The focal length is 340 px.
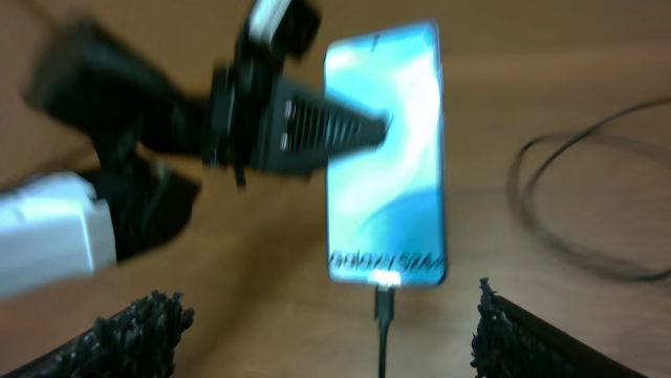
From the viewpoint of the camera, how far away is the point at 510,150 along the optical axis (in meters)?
0.471

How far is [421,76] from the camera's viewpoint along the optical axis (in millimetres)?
205

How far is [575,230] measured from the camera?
39.7 centimetres

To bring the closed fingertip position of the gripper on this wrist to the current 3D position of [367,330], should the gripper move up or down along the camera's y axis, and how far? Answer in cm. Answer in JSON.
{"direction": "down", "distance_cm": 13.9}

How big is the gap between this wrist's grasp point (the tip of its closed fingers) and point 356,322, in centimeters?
35.3

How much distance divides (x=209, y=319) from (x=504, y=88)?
559 mm

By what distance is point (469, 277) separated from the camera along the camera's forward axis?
0.408 metres

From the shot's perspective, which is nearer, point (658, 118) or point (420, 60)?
point (420, 60)

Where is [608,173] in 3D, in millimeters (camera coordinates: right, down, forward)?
(342, -17, 417)

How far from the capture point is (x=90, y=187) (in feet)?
0.775

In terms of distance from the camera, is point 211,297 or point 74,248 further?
point 211,297

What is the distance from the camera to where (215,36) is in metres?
0.690

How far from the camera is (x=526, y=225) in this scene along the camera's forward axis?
416 millimetres

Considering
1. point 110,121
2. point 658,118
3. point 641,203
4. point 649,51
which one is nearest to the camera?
point 110,121

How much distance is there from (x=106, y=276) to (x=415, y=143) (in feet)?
1.987

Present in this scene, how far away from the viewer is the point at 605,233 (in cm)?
38.6

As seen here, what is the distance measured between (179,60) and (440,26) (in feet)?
1.878

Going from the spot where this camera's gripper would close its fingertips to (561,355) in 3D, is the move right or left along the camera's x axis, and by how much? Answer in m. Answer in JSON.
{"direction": "right", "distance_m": 0.043}

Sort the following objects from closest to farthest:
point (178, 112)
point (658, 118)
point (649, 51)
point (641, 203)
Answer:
point (178, 112)
point (641, 203)
point (658, 118)
point (649, 51)

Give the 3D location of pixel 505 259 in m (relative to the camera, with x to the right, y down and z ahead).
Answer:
(0.207, 0.086, 0.405)

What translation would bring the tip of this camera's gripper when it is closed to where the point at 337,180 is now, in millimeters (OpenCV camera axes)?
(3, -40, 130)

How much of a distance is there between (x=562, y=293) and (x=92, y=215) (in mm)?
448

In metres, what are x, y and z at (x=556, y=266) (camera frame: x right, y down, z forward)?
(0.256, 0.090, 0.385)

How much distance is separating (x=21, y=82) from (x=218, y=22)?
19.20 inches

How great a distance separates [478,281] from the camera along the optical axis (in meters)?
0.402

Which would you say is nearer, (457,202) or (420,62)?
(420,62)

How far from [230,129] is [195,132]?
0.052 metres
